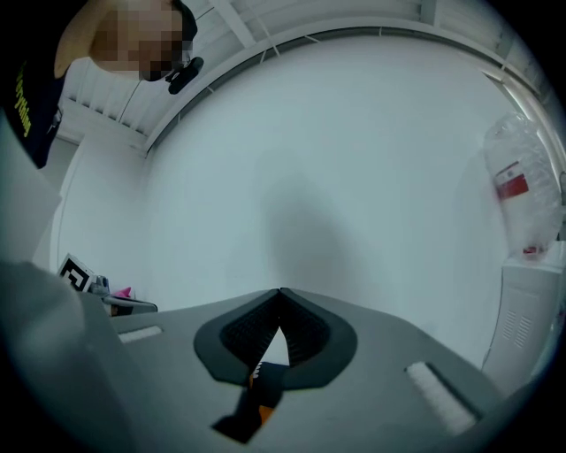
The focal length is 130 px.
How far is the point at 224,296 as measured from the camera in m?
0.508

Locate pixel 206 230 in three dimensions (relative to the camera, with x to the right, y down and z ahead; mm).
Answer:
(-373, 29, 601)

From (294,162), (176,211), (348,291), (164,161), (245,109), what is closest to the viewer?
(348,291)

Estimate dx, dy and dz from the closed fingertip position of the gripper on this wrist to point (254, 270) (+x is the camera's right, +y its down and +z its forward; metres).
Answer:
(-0.098, 0.115, 0.363)

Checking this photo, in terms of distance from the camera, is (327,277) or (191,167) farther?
(191,167)

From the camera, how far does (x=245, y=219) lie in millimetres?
515

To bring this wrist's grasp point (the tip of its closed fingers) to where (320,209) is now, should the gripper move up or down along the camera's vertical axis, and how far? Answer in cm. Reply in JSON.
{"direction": "up", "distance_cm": 10.1}

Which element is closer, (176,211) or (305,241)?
(305,241)

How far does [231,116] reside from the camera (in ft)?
2.276

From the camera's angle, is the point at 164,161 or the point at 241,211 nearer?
the point at 241,211

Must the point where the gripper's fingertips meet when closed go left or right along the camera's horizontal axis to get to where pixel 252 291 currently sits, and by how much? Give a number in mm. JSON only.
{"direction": "left", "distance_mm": 106}

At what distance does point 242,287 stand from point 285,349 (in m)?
0.281

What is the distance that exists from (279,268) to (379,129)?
615mm

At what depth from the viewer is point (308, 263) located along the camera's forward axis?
15.81 inches

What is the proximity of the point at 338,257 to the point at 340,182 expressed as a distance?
235 mm

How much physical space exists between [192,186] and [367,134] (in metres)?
0.928

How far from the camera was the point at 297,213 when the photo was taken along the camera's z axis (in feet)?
1.436

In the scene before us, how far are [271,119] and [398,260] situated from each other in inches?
30.13

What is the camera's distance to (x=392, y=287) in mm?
298

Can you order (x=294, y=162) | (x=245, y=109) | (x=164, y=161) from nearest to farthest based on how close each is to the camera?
(x=294, y=162) → (x=245, y=109) → (x=164, y=161)

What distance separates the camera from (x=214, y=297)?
530 millimetres

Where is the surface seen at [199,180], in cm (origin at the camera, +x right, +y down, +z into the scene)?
(-49.3, -26.3, 69.3)

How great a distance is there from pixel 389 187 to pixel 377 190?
0.043m

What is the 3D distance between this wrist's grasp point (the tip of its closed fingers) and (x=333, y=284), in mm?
326

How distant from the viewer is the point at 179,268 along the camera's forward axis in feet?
2.178

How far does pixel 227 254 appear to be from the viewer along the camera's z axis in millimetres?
527

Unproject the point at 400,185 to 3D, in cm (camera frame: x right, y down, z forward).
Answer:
(35.9, -12.0, 32.4)
